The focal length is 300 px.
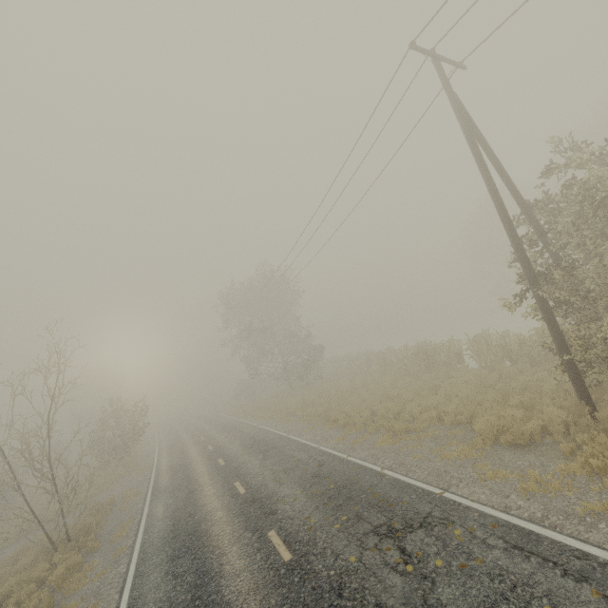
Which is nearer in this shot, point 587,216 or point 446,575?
point 446,575

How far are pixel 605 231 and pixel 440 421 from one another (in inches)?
321

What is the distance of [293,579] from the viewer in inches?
237

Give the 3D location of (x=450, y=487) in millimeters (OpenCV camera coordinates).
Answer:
(3608, 4519, 7473)

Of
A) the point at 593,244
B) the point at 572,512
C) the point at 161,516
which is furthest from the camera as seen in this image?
the point at 161,516

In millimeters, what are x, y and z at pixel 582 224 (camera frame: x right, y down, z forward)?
(8076, -2297, 8805)

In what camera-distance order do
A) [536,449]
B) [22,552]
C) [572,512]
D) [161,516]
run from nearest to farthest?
[572,512] → [536,449] → [161,516] → [22,552]

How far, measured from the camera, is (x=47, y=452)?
522 inches

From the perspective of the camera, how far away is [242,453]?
16266 mm

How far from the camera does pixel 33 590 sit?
988 cm

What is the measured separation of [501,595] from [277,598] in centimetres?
382

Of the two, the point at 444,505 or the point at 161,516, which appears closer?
the point at 444,505

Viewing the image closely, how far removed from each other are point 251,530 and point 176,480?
387 inches

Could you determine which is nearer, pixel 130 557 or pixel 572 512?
pixel 572 512

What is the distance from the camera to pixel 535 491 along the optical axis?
6328mm

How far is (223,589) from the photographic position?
21.3ft

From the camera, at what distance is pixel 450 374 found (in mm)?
17094

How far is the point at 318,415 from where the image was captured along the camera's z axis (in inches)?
754

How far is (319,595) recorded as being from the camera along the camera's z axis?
543cm

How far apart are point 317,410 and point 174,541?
36.5ft

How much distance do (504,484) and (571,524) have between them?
1.70 m

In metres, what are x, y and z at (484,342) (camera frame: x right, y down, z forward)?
(9.73, 2.07, 16.34)
